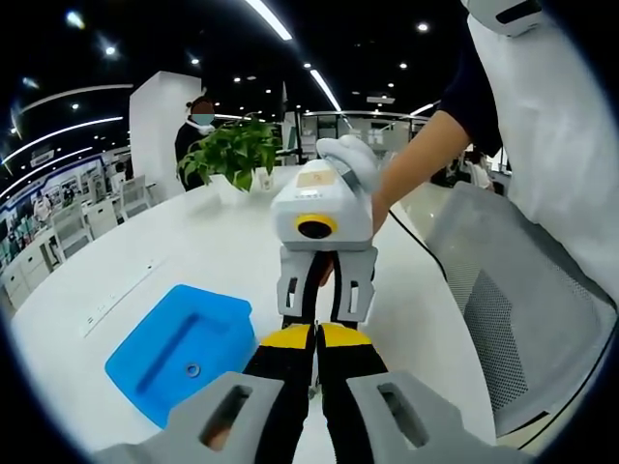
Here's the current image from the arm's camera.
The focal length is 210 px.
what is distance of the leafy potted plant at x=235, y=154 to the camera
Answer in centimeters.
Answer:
60.6 cm, roughly.
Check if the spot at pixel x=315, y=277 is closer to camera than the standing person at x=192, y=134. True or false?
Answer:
true
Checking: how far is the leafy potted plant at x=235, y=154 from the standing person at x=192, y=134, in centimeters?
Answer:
About 83.1 cm apart.
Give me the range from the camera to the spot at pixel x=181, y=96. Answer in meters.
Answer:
Roughly 2.241 m from the viewpoint.
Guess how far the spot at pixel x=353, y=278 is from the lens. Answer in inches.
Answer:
The camera is 6.2 in from the spot at pixel x=353, y=278.
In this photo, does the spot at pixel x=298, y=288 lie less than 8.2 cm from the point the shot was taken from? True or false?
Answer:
false
